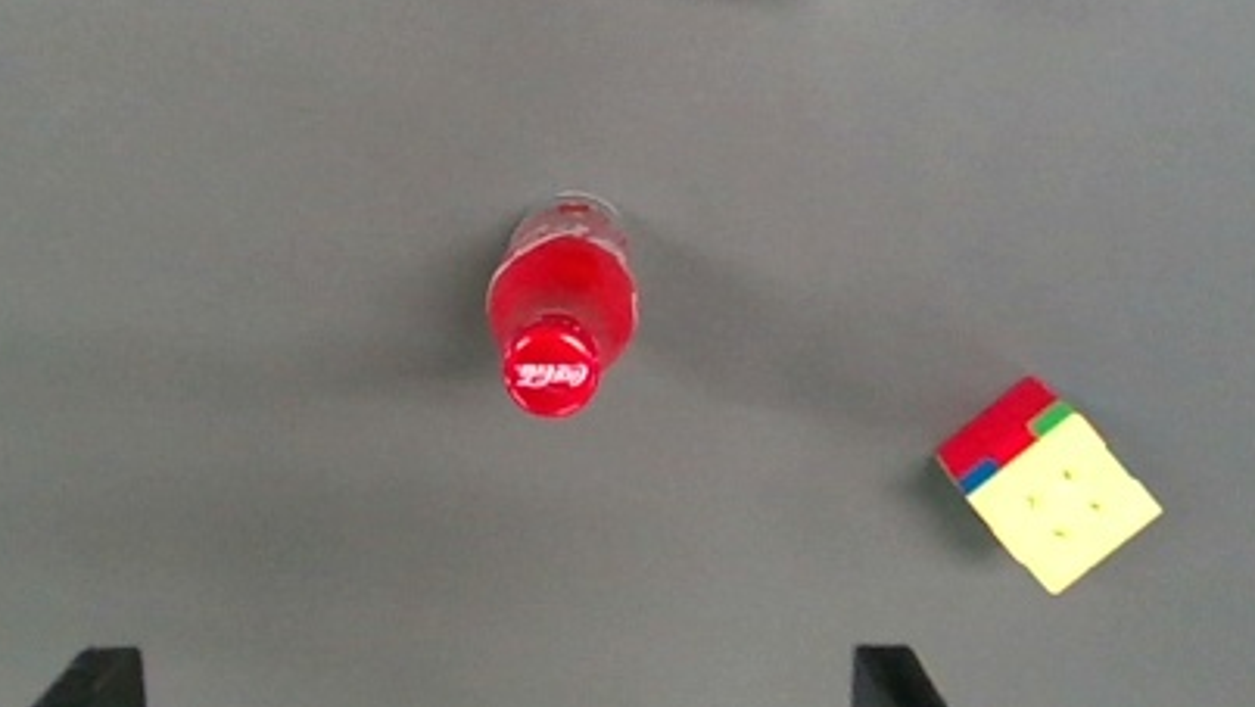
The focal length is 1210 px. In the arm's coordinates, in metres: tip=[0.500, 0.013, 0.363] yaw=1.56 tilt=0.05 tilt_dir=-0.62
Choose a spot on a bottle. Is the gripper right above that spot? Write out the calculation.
Bottle: at (565, 294)
Where the gripper would land: (552, 328)
Offset right in the image ≈ 0.003 m
Offset up in the image ≈ 0.004 m
Image right, in the arm's axes = (cos(yaw), sin(yaw)) = (cos(1.56), sin(1.56)) = (0.011, 1.000)
Image up, in the arm's axes = (-sin(yaw), cos(yaw)) = (-1.000, 0.011)
Move = offset right × image right + offset up × image up = 0.003 × (0.011, 1.000) + 0.004 × (-1.000, 0.011) = (-0.004, 0.003) m
New position = tip + move = (0.500, 0.013) + (-0.004, 0.003) = (0.496, 0.016) m
Length of the move = √((-0.004)² + 0.003²) = 0.005 m
Lined up (within 0.02 m)? 0.005 < 0.02, so yes
